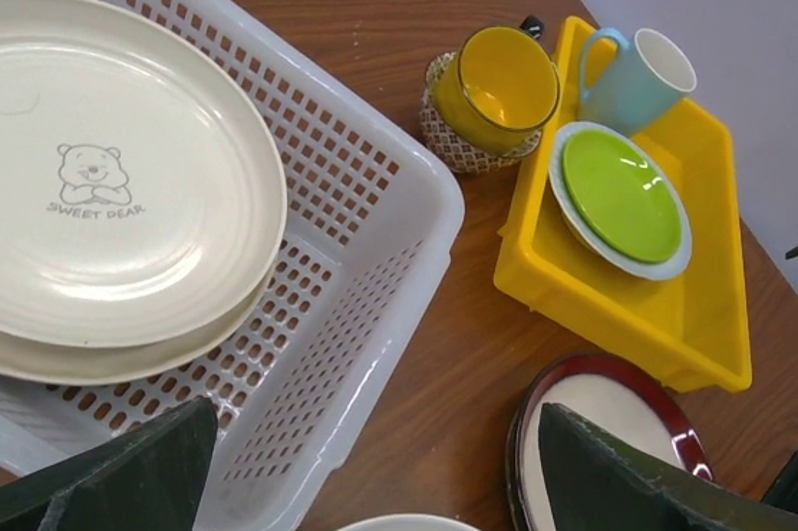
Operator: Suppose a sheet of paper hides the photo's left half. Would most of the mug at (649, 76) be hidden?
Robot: No.
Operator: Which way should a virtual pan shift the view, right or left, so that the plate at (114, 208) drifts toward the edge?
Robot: Right.
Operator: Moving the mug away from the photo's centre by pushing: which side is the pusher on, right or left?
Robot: Left.
